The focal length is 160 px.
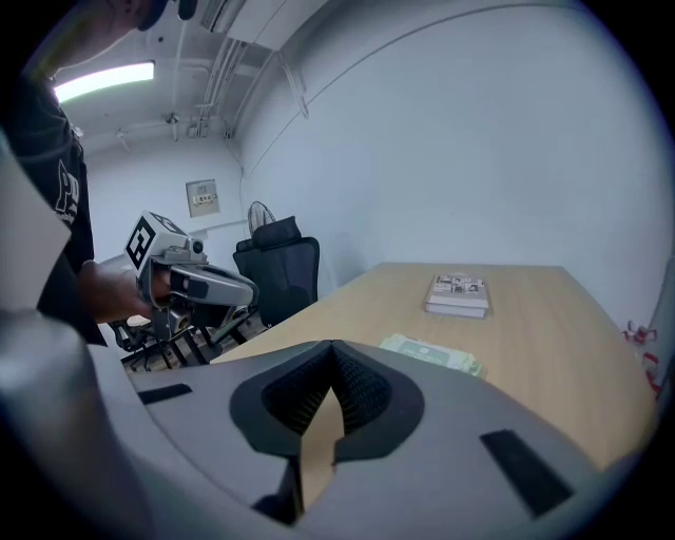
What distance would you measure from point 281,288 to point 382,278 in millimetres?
629

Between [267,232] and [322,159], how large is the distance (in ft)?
2.378

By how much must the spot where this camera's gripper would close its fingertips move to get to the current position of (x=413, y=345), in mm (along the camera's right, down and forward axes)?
(148, 91, 143)

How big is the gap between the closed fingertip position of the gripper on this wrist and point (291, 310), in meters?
0.936

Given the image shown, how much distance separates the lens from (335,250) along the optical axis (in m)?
1.328

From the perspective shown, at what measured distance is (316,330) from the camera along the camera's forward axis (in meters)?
0.468

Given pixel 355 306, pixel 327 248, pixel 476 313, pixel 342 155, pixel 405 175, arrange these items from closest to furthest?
pixel 476 313 < pixel 355 306 < pixel 405 175 < pixel 342 155 < pixel 327 248

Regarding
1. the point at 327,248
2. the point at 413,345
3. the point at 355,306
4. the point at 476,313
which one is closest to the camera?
the point at 413,345

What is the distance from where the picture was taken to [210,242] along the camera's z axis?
2.148 m

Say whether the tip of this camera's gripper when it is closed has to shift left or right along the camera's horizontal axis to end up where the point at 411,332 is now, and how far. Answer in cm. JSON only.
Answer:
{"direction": "right", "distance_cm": 20.3}

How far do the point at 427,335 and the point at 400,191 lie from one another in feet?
2.553

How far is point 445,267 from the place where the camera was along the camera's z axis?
2.287ft

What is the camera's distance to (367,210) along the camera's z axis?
3.314ft

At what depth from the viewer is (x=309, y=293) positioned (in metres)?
0.952

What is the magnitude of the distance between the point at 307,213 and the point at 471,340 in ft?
4.780

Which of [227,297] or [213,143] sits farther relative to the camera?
[213,143]

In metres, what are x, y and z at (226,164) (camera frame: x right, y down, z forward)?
(-1.851, -1.716, 2.127)

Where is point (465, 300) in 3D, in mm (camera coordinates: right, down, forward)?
(362, 98, 365)

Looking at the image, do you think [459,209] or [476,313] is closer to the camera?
[476,313]

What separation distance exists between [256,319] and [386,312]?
2309 mm

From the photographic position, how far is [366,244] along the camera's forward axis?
1.096 metres

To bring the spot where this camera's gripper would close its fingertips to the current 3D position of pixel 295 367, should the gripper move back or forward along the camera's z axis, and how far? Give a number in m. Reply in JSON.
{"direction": "back", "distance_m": 0.035}

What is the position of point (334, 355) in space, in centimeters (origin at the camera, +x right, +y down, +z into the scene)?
(0.0, 6.1, 9.8)

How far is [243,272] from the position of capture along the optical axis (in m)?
2.318

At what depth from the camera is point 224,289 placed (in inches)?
6.06

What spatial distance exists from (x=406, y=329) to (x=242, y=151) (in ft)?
10.651
